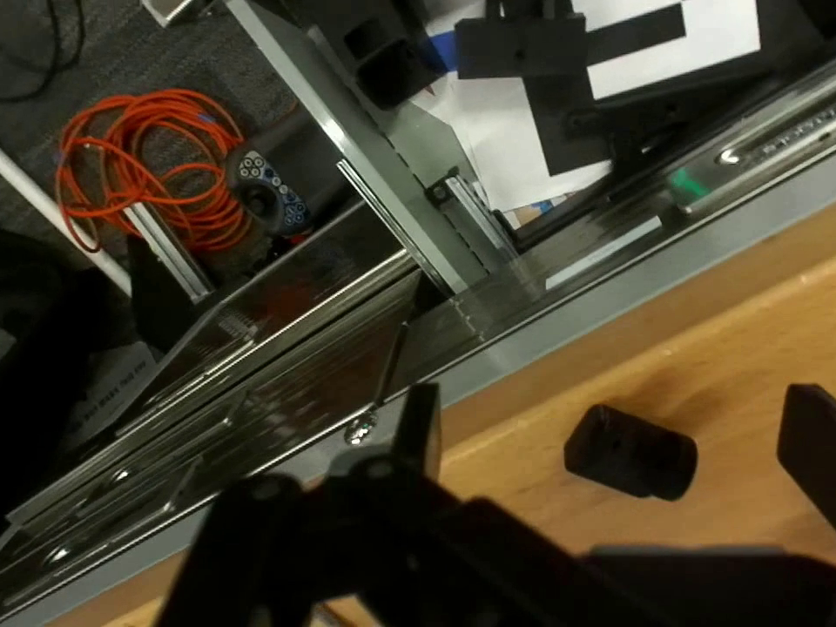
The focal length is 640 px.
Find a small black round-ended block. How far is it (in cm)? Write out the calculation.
Pixel: (630, 454)
Endpoints: (571, 433), (693, 478)
Apparent span = sqrt((693 - 571)^2 + (478 - 433)^2) = 130 px
Actual span ≈ 4.7 cm
Depth = focal length * actual span / apparent span = 640 * 4.7 / 130 = 23.1 cm
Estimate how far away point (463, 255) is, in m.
0.462
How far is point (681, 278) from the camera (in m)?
0.264
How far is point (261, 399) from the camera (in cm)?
49.7
